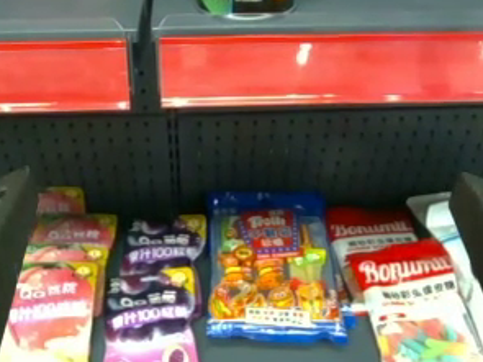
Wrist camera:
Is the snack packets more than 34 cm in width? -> nope
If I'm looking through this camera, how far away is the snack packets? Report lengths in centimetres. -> 66.2 cm
